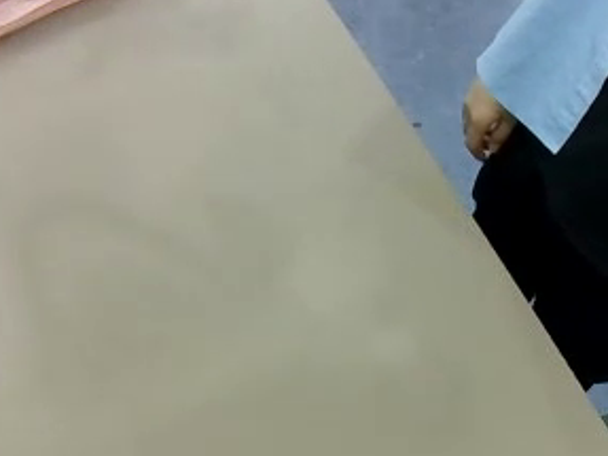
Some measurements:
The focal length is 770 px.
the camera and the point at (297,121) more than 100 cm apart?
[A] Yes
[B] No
B
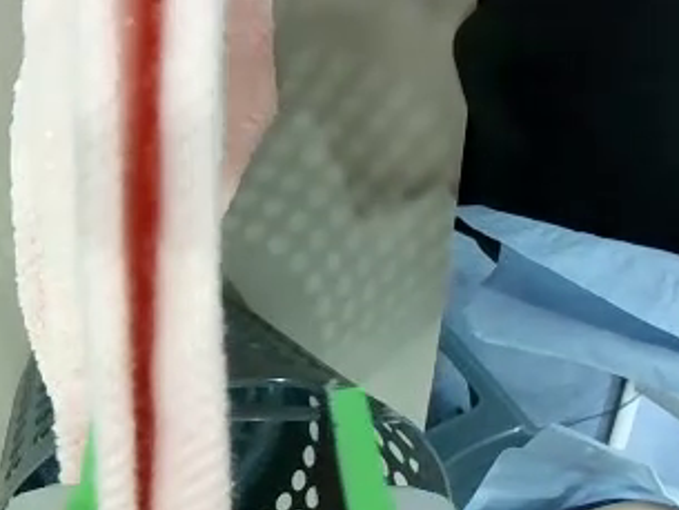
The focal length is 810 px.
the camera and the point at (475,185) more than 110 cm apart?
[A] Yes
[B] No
B
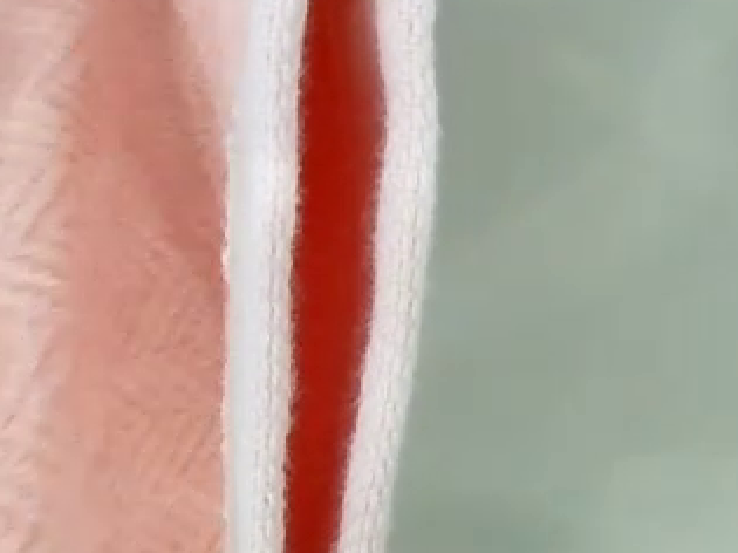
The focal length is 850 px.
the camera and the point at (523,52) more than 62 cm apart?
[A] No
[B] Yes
A
